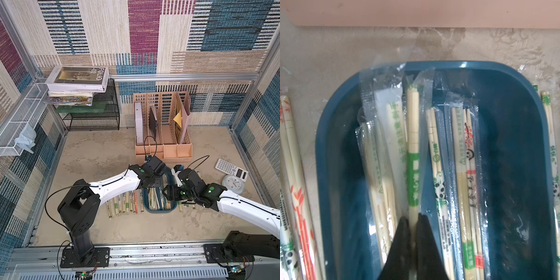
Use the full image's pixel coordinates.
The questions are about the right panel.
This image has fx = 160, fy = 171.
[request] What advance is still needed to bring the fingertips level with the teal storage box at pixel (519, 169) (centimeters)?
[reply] 5.1 centimeters more.
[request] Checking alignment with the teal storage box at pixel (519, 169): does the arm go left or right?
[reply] Should be right.
